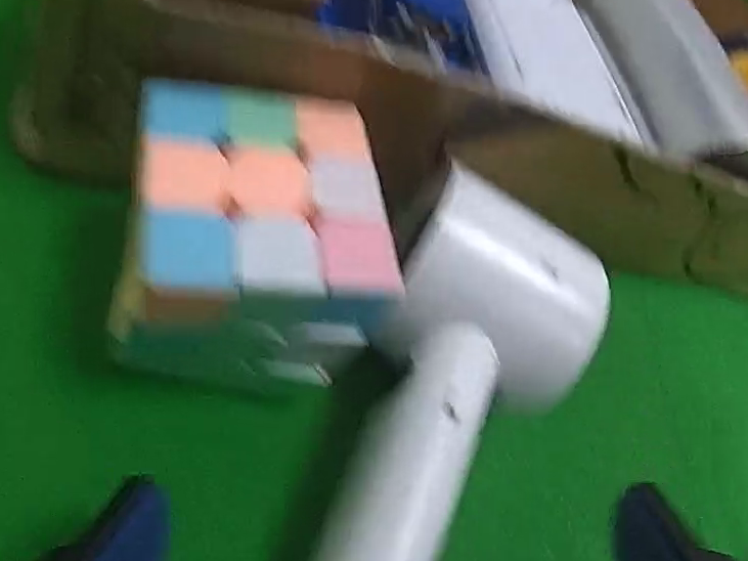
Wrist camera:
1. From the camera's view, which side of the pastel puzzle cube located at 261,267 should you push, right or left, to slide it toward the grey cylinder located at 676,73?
left
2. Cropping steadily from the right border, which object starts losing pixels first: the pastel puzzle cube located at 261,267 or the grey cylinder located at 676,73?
the grey cylinder
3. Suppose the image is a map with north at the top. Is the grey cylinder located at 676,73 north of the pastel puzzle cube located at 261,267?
yes
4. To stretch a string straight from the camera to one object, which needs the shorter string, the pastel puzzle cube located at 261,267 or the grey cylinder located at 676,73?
the pastel puzzle cube
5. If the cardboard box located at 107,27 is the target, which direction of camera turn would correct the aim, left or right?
left
